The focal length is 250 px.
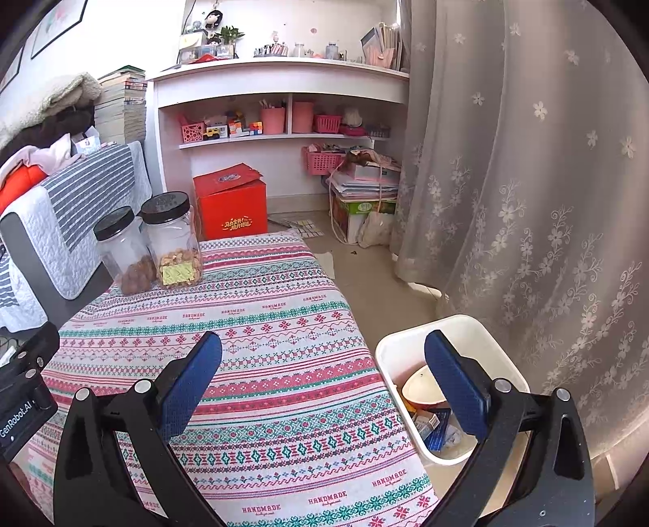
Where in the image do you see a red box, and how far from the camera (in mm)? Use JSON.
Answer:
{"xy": [231, 207], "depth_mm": 870}

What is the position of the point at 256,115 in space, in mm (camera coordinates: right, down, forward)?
(-312, -680, 965)

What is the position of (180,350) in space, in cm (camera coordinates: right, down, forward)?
(-22.1, 13.2, 32.0)

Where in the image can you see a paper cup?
(422,389)

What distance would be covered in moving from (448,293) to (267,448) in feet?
1.997

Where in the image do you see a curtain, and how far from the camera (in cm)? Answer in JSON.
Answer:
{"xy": [527, 183], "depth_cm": 37.3}

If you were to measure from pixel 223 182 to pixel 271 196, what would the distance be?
0.420 meters

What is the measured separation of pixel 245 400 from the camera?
272 millimetres

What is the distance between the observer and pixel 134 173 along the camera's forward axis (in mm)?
757

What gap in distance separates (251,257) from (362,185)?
0.599m

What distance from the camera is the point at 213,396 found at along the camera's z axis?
270 millimetres

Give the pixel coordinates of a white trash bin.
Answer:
[390,357]

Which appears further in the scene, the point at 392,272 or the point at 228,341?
the point at 392,272

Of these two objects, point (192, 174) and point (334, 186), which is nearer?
point (334, 186)

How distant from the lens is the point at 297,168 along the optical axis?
1243 millimetres

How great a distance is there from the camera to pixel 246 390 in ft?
0.934

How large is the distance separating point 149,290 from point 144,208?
17.1cm

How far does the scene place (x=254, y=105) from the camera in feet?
3.078

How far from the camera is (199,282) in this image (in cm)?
44.6

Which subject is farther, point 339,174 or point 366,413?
point 339,174

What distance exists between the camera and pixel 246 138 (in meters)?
0.926
